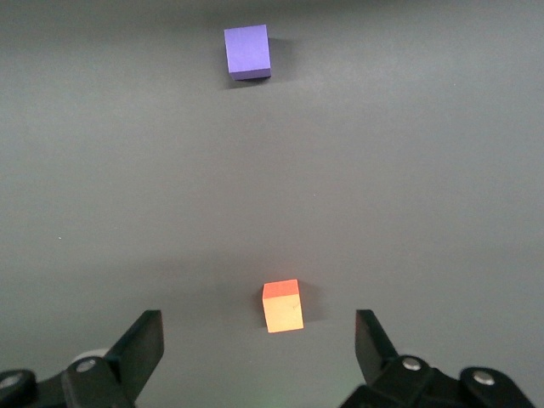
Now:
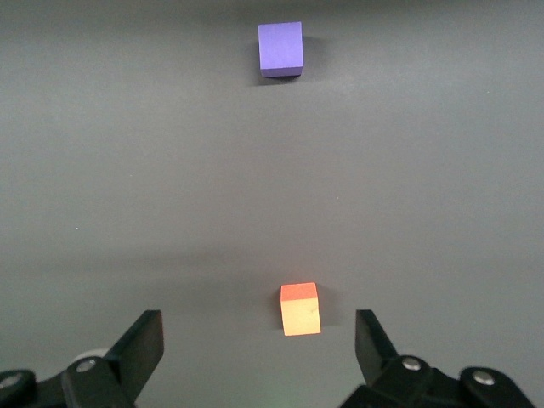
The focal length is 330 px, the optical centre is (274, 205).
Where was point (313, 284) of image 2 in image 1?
[294, 280]
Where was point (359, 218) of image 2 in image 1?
[337, 213]
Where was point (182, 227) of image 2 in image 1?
[163, 231]
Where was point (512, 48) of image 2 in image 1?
[475, 40]
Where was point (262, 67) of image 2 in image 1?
[230, 71]
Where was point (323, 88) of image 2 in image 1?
[293, 88]
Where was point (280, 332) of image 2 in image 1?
[264, 330]
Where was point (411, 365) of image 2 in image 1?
on the gripper
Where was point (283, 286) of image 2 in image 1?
[266, 284]
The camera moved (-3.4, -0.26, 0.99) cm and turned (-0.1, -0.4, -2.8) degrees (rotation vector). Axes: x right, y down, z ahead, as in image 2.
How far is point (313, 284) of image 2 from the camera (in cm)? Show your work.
Match in image 1: (294, 280)
Lens distortion: small
Without the rotation = (294, 280) rotated by (0.1, 0.4, 2.8) degrees = (293, 280)
Parallax in x = 293 - 313 = -20 px
Pixels from centre = 293 - 274 = 19 px
Depth = (focal length * move right - pixels from centre * move ahead) / parallax = (330 * (-3.4) - 19 * 0.99) / (-20) = (-1122 - 18.81) / (-20) = -1140.81 / (-20) = 57.0 cm
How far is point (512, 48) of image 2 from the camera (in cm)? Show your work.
Match in image 1: (475, 40)
Lens distortion: small
Without the rotation = (475, 40) rotated by (0.1, 0.4, 2.8) degrees = (486, 49)
Parallax in x = 486 - 512 = -26 px
Pixels from centre = 486 - 274 = 212 px
Depth = (focal length * move right - pixels from centre * move ahead) / parallax = (330 * (-3.4) - 212 * 0.99) / (-26) = (-1122 - 209.88) / (-26) = -1331.88 / (-26) = 51.2 cm
